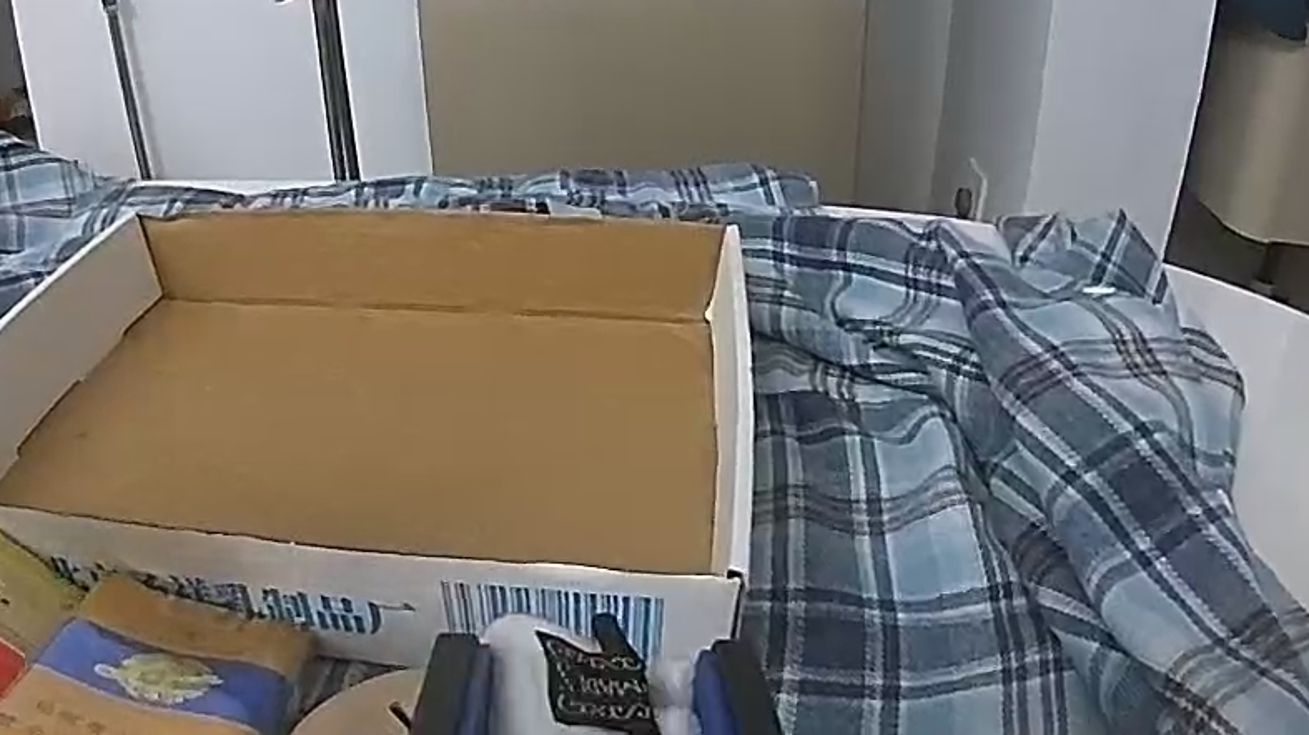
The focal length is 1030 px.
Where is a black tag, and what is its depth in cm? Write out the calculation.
Position in the image: (587, 687)
Edges: (546, 678), (650, 693)
Size in pixels = sqrt((650 - 546)^2 + (693 - 678)^2) = 105 px
Real size ≈ 1.2 cm
Depth = focal length * real size / size in pixels = 1030 * 1.2 / 105 = 11.8 cm
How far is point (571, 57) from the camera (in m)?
1.131
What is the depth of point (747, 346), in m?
0.287
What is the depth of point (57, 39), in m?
1.653
